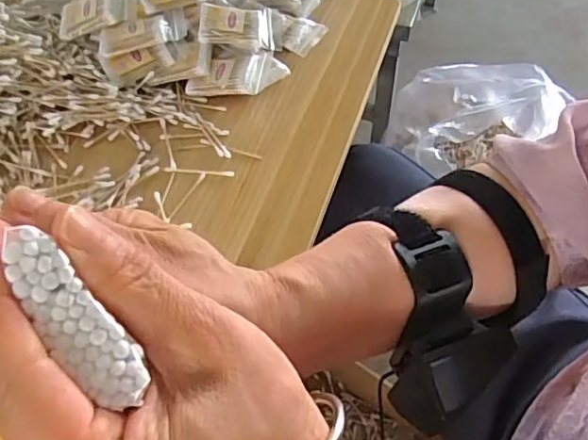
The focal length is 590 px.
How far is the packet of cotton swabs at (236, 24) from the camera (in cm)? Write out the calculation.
Edges: (198, 24), (272, 32)
Actual span ~ 8.9 cm
Apparent span = sqrt((272 - 198)**2 + (32 - 24)**2) = 74 px
Depth = focal length * actual span / apparent span = 590 * 8.9 / 74 = 71.0 cm
